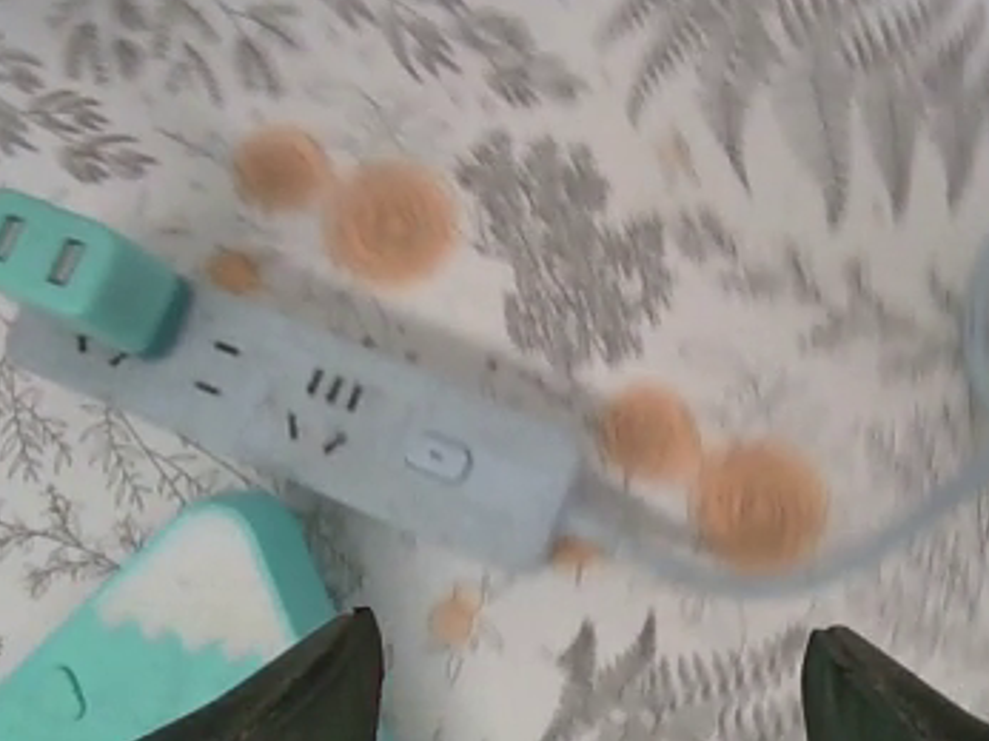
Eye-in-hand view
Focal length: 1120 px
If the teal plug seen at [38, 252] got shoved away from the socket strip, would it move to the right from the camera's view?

no

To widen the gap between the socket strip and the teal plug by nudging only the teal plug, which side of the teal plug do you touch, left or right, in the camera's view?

right

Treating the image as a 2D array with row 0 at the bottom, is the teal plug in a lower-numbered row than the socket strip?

no

